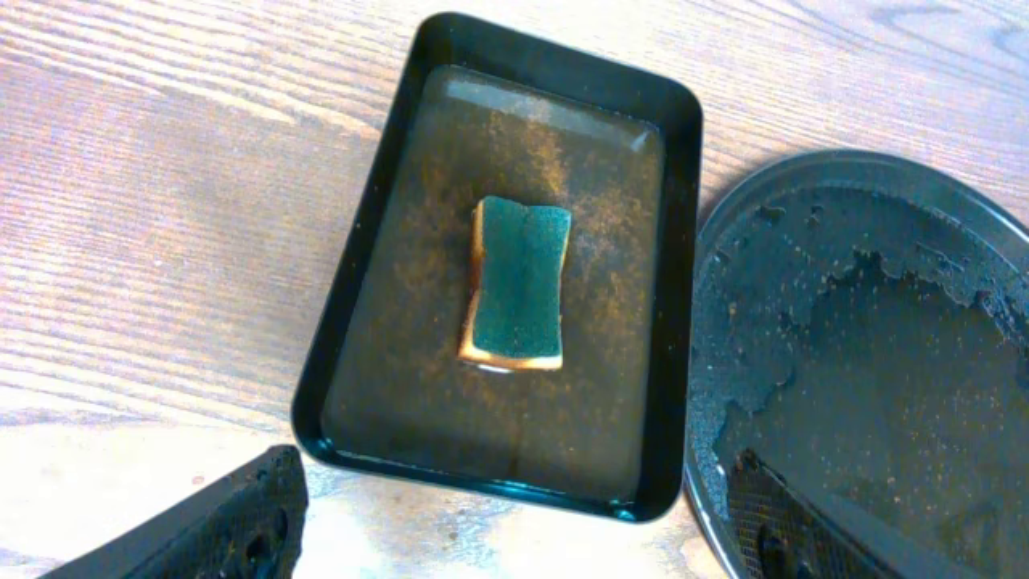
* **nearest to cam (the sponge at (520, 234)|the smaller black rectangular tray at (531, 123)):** The sponge
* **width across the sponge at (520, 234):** 0.046 metres
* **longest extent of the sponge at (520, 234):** 0.091 metres
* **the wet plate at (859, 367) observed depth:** 0.338 metres
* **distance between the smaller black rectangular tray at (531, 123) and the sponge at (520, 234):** 0.102 metres
